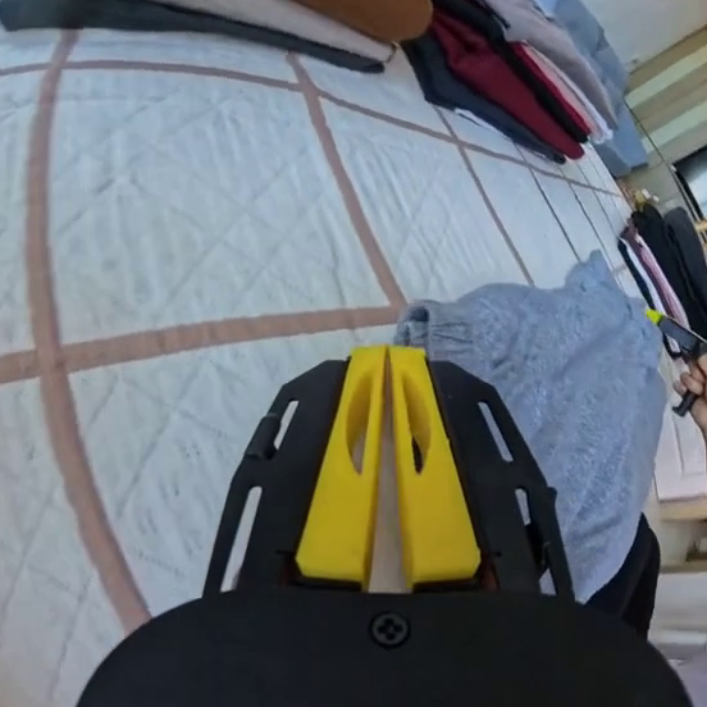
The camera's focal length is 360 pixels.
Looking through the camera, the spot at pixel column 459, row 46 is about 44.0 cm away.
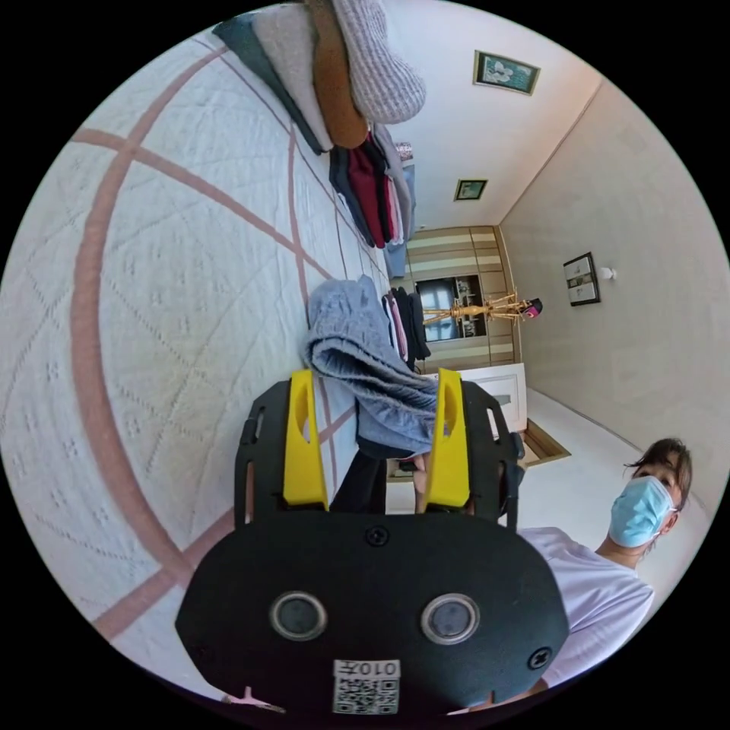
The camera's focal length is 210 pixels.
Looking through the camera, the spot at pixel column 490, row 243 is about 413.2 cm away.
